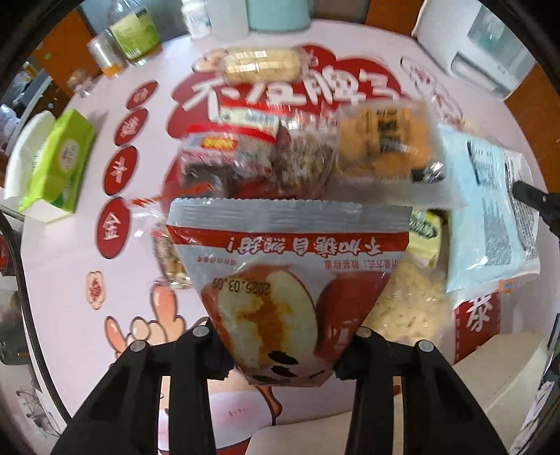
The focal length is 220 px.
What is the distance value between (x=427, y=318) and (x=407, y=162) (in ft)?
0.375

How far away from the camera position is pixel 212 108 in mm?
197

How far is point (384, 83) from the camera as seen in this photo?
8.22 inches

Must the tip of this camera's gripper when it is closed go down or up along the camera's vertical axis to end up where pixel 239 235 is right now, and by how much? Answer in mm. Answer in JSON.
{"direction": "up", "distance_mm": 35}

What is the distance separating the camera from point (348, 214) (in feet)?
0.232

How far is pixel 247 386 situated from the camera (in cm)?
14.1

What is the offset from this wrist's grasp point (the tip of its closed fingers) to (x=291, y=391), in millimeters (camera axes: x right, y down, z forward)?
(10, 88, 9)

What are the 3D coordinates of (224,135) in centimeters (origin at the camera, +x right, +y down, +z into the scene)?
(-4.3, -8.1, 15.5)

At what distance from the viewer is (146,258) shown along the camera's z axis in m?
0.163

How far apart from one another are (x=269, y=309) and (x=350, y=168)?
119 mm

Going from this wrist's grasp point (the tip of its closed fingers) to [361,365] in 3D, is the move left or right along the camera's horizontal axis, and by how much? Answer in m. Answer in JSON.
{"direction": "right", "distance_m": 0.032}

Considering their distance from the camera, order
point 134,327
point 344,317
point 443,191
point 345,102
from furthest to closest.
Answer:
1. point 345,102
2. point 134,327
3. point 443,191
4. point 344,317

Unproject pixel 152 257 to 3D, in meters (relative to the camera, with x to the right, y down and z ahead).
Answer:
(-0.109, 0.018, 0.163)

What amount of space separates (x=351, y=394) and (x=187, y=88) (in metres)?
0.374

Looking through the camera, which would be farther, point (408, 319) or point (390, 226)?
point (408, 319)

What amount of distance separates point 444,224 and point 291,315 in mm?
181

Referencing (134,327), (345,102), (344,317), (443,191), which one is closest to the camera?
(344,317)

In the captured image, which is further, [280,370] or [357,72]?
[357,72]

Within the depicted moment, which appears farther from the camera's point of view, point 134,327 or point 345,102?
point 345,102

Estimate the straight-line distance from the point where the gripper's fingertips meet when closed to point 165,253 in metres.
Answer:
0.081

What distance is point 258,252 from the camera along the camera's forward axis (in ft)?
0.229

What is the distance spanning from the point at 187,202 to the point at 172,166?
13.3 centimetres

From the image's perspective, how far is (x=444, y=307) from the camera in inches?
5.00

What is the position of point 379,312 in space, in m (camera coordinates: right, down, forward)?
(0.069, 0.051, 0.129)

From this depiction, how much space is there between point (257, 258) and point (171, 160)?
171 millimetres

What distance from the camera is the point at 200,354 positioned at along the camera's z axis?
68mm

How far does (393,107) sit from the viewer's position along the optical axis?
0.136m
